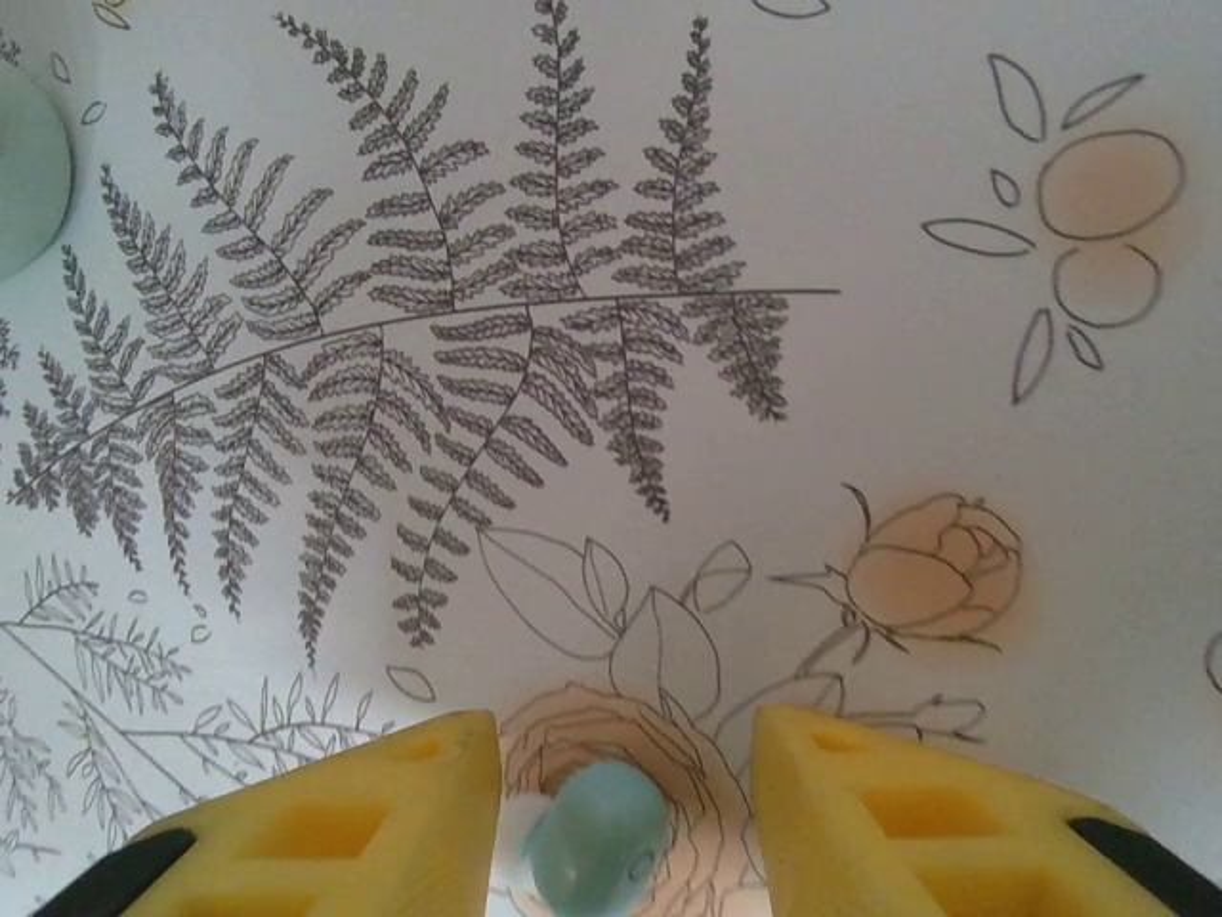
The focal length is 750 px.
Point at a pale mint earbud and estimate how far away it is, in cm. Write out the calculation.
Position in the image: (596, 845)
Edges: (549, 808), (650, 879)
Size in pixels = sqrt((650 - 549)^2 + (879 - 808)^2) = 123 px
Physical size ≈ 1.6 cm
Distance = focal length * physical size / size in pixels = 750 * 1.6 / 123 = 9.8 cm
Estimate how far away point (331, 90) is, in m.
0.113
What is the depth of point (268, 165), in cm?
11.8
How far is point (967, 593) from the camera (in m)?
0.084
